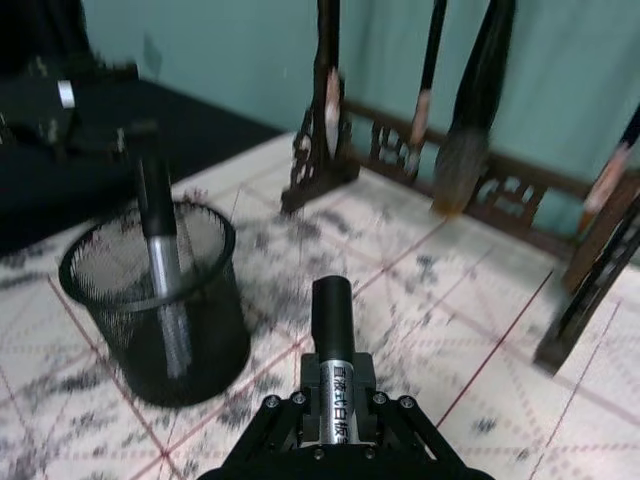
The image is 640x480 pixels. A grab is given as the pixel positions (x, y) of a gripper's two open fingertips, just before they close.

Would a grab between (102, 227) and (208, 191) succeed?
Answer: Yes

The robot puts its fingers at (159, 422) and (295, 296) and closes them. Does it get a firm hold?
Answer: No

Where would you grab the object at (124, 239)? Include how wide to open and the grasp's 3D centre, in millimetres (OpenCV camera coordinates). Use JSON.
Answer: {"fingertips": [[40, 263], [188, 191]], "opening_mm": 90, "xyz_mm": [-113, -10, 226]}

